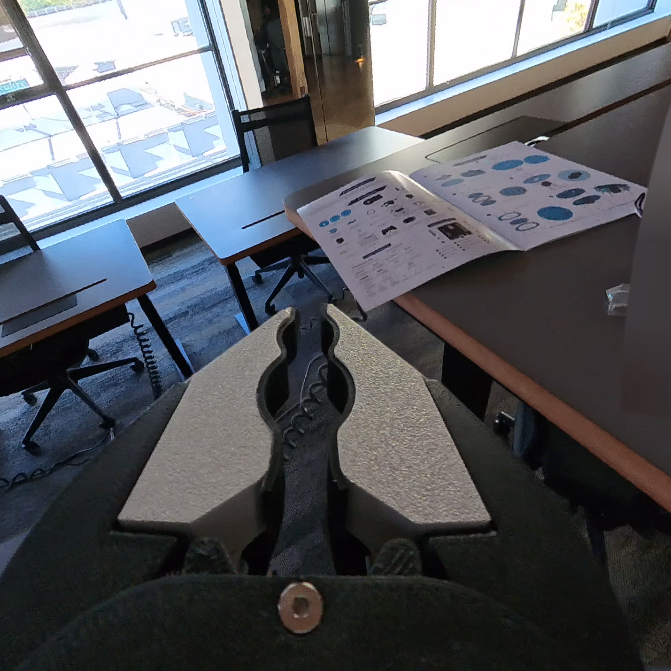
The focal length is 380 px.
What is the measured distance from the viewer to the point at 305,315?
226.7 centimetres

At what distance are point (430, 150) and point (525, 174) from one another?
20.2 centimetres

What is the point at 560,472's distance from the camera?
0.98m

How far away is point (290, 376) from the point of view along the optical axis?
1.93 meters

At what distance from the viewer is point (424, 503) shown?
67mm

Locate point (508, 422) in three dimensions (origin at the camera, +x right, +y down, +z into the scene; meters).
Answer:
(0.660, 0.345, 1.508)

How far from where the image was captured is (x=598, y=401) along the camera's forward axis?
30.7cm

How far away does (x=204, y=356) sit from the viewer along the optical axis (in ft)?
6.99

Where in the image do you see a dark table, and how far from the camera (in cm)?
[544,332], 36.6 cm

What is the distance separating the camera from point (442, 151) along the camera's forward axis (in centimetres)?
72.2

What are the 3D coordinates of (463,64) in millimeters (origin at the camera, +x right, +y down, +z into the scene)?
(1335, -2884, 4223)

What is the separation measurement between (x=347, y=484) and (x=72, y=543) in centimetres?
4.7

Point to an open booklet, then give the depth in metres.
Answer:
(471,215), 0.528 metres

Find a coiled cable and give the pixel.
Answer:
(149,357)

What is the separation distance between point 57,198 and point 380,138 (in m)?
2.56

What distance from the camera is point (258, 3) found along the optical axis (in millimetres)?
2406

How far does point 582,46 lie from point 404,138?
4.17m
